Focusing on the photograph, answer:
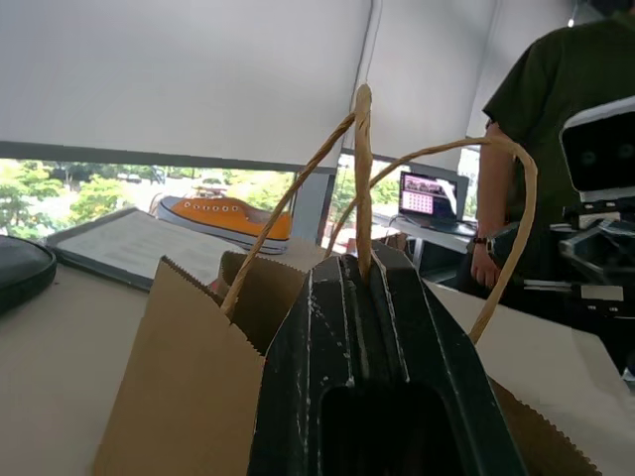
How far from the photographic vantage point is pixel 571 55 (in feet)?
2.916

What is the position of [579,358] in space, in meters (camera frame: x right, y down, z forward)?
(0.357, 0.166, 0.532)

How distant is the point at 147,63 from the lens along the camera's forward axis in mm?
811

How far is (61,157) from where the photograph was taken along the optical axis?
2.382 ft

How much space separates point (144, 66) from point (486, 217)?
2.732ft

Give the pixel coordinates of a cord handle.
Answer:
[361,169]

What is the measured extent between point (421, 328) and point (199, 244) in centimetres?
55.0

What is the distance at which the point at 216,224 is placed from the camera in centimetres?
70.4

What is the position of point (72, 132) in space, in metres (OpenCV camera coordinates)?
(-0.459, -0.197, 0.730)

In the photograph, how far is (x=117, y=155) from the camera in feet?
2.674

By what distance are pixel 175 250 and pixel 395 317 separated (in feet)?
1.715

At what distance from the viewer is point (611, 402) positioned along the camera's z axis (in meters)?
0.438

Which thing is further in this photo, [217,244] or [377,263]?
[217,244]

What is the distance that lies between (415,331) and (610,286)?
165mm

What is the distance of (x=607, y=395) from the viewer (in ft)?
1.480

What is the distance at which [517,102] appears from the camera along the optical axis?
3.027 ft

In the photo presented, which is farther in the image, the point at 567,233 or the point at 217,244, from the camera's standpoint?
the point at 217,244

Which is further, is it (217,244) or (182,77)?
(182,77)
